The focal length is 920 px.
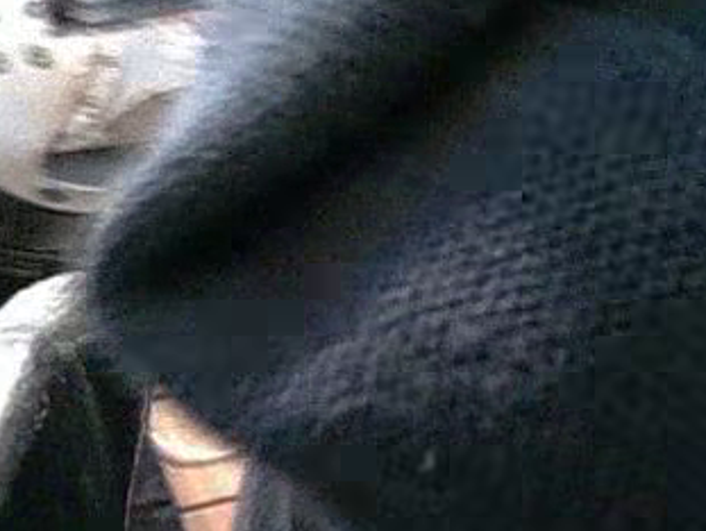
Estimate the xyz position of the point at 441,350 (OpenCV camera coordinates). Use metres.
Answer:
(0.006, 0.005, 0.058)

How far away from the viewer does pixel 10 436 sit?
6.5 centimetres

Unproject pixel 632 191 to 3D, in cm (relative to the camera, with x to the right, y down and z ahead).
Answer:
(1.7, -0.4, 5.6)

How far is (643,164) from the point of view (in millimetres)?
56

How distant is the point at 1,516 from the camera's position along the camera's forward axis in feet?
0.206

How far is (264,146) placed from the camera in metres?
0.059

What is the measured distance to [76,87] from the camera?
0.652 feet

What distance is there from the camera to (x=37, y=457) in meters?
0.066

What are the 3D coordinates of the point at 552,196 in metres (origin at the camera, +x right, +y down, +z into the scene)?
(0.012, -0.004, 0.057)

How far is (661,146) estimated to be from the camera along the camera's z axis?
0.057 metres

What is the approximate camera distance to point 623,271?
0.056 meters

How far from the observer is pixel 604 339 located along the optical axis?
0.056 m
